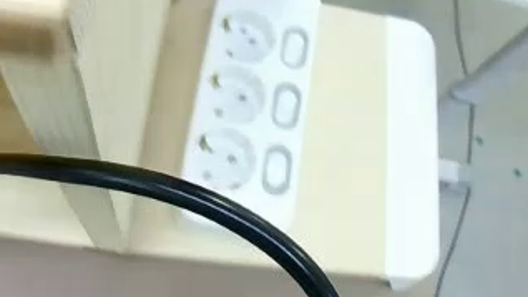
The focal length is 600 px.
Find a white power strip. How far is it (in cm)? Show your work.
Location: (253, 92)
Endpoints: (197, 89), (307, 105)
Apparent span = √((307 − 197)² + (105 − 89)²) = 111 px
Real span ≈ 7.1 cm
Depth = focal length × real span ÷ apparent span = 600 × 7.1 ÷ 111 = 38.4 cm
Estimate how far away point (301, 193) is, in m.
0.404
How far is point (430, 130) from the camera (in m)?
0.444
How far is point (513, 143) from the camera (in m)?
1.652
